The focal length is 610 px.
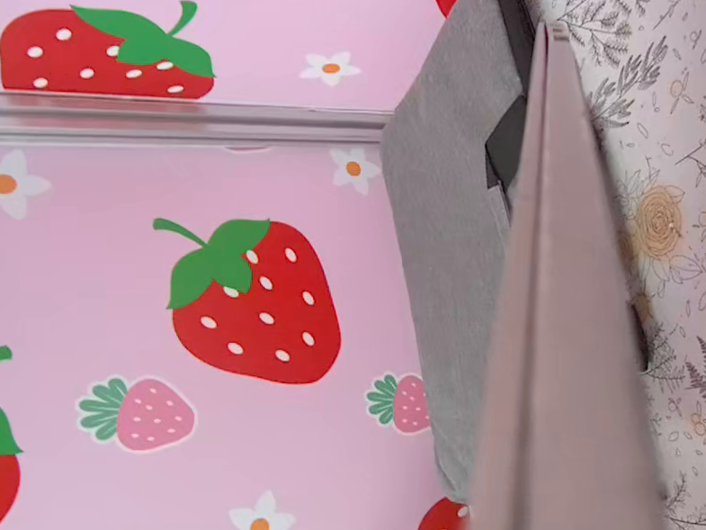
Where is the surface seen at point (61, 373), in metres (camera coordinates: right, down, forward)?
(-0.257, 0.099, 0.665)

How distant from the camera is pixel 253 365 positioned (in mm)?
712

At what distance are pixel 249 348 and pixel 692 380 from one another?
19.38 inches

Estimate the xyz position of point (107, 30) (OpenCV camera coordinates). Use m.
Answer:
(-0.195, -0.184, 0.613)

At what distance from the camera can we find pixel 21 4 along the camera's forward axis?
1.896 feet

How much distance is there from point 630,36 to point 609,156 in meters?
0.07

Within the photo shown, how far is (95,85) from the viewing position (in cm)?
68.8

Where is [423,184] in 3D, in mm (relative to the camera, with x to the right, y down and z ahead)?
(74, -74, 609)

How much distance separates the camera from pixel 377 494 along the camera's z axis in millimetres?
708

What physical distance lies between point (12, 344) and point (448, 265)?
40.3cm

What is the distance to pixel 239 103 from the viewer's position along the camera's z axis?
29.30 inches

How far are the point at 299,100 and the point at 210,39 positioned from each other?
0.14 m

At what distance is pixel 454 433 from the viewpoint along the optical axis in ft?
1.95

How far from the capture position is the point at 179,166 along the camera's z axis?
2.449ft

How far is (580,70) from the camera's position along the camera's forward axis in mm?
417

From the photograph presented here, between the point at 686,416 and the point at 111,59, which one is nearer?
the point at 686,416

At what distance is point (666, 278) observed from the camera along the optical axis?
350 millimetres

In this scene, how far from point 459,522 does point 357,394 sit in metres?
0.19

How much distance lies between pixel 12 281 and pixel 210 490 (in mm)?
257
